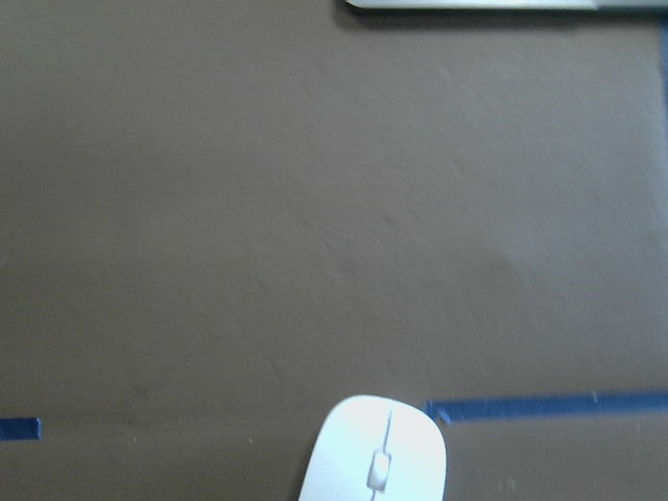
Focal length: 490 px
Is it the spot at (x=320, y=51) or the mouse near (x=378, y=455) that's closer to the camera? mouse near (x=378, y=455)
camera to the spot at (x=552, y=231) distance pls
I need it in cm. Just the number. 23.6
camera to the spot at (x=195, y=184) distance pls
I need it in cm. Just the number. 23.9
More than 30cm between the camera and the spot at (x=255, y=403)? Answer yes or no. no
